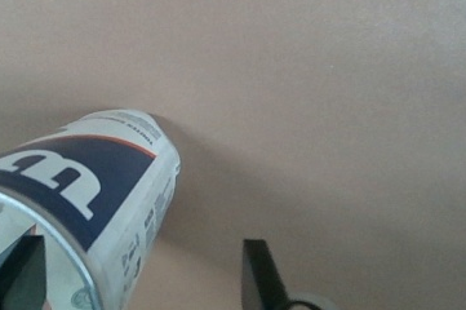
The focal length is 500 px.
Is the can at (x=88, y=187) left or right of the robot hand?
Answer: Left
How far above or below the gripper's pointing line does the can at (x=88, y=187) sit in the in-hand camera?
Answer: Up 1.2 inches
